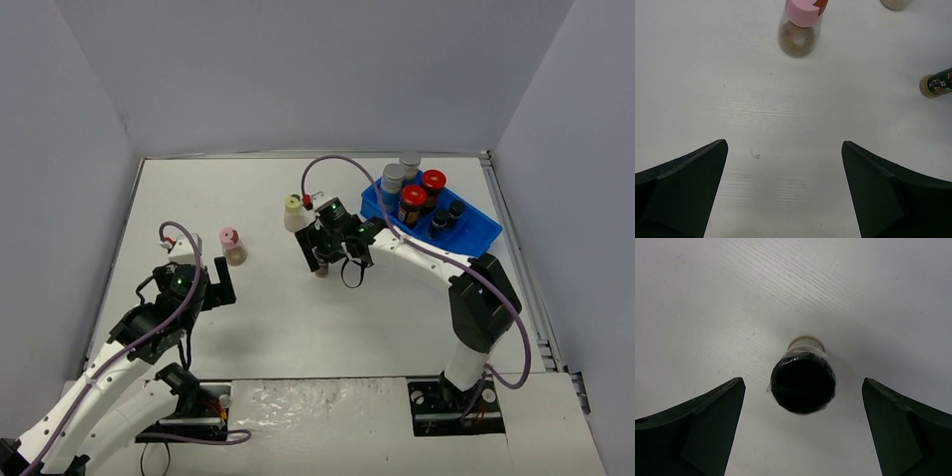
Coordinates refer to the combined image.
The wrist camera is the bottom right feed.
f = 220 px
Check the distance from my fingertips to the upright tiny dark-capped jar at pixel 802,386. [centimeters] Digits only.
1.9
